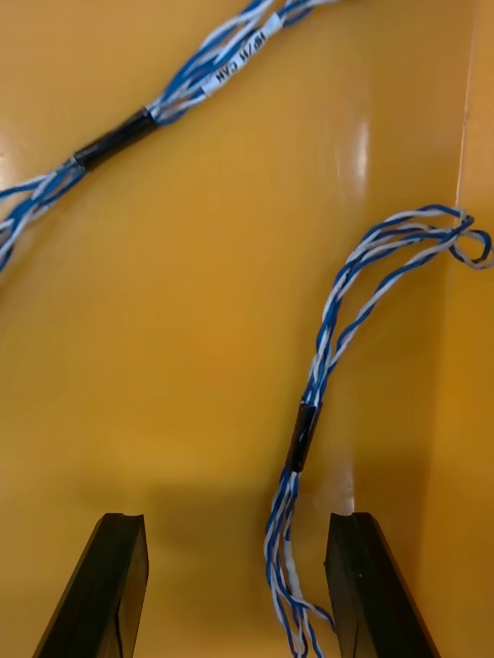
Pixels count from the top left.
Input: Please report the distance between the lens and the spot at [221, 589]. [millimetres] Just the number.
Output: 124
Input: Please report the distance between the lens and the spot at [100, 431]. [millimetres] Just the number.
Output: 108
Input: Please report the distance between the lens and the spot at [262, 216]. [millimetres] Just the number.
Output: 97
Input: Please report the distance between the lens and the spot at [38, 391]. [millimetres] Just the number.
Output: 104
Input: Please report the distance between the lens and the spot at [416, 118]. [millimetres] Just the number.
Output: 94
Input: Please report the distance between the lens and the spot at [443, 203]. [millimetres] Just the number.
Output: 99
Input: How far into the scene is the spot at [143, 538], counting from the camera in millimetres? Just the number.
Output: 99
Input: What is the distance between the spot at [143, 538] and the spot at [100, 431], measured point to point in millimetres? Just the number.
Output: 29
